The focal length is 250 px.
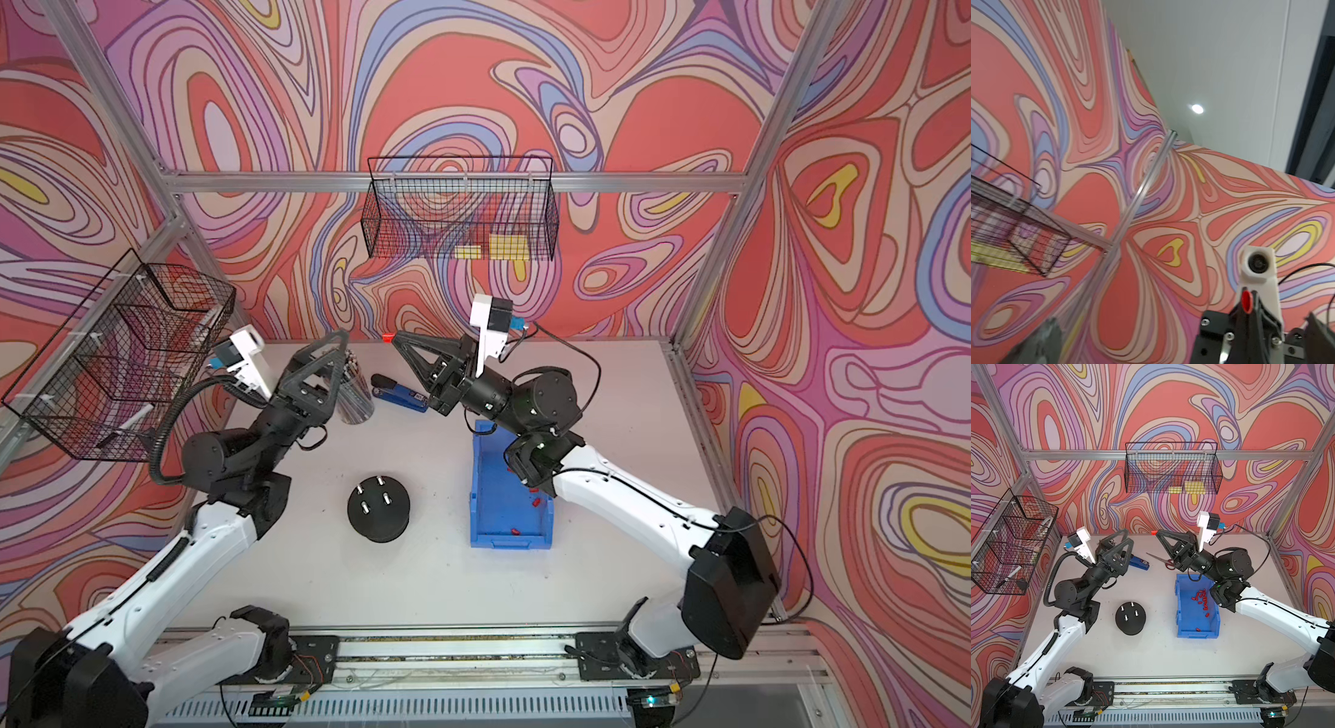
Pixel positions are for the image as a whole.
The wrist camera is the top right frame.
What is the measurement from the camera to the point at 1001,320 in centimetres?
67.7

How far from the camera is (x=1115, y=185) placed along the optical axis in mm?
895

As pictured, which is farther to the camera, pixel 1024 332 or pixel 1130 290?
pixel 1130 290

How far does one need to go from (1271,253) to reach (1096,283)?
791 millimetres

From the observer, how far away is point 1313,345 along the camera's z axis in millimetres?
78

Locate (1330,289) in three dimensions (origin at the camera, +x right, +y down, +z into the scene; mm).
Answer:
(514, 290, 646)

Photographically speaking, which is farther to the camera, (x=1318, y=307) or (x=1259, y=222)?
(x=1259, y=222)

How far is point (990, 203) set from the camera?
0.543 meters

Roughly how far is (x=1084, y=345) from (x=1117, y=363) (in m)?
0.138

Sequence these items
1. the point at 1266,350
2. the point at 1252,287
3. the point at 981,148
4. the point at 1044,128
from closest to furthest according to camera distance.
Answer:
the point at 1266,350, the point at 1252,287, the point at 981,148, the point at 1044,128

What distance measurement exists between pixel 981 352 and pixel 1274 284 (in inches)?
29.61

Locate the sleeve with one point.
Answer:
[1246,300]

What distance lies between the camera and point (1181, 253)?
84.6 cm

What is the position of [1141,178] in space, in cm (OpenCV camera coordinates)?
(-4.1, -1.3, 101.0)

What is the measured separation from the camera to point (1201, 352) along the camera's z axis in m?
0.206

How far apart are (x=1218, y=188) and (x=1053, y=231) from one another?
0.559 metres

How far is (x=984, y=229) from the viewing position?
0.564 metres

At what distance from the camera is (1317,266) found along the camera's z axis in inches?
26.80
